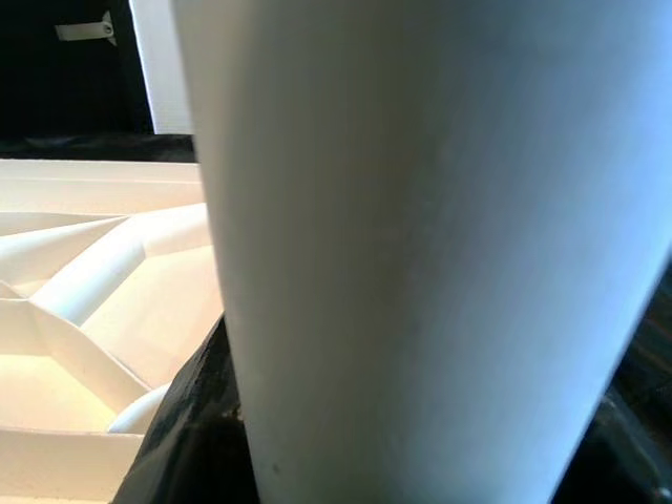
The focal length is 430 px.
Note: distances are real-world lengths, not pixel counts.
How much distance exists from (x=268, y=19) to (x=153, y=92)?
69.9 centimetres

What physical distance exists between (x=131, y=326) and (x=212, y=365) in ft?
0.79

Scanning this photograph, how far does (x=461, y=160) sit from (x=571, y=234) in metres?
0.02

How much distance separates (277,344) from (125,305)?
0.28m

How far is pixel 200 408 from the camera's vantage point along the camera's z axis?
0.06m

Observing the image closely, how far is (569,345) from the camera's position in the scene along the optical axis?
5.3cm

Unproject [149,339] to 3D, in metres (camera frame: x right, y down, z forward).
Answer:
(-0.117, 0.058, 0.262)

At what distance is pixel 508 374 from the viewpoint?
0.05m

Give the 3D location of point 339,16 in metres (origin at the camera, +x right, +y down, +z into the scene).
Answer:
(0.000, -0.020, 0.037)

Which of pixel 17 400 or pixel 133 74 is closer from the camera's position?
pixel 17 400

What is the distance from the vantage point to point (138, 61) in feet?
2.08

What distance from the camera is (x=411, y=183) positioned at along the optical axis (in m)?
0.04

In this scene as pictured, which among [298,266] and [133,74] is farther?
[133,74]

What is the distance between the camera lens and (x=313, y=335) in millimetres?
52

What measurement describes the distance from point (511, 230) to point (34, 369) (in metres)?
0.28

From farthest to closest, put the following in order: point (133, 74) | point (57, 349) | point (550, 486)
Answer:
point (133, 74), point (57, 349), point (550, 486)

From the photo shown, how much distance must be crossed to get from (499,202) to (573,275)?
0.046 feet

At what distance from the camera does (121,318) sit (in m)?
0.28

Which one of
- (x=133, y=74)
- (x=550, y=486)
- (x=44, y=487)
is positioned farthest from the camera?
(x=133, y=74)

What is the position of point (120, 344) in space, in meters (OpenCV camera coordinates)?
(-0.132, 0.060, 0.256)

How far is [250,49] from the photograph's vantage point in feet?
0.13

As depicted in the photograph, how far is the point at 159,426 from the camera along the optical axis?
0.06 metres
